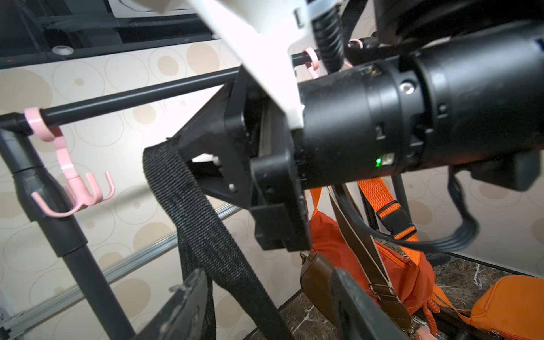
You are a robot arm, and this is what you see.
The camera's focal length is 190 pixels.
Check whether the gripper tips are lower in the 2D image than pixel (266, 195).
Yes.

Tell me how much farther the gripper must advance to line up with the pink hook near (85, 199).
Something like 4.4 in.

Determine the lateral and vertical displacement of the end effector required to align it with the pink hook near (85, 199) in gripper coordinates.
It's 8.0 in to the left and 1.3 in down in the gripper's frame.

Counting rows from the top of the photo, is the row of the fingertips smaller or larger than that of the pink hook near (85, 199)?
The row number is larger for the fingertips.

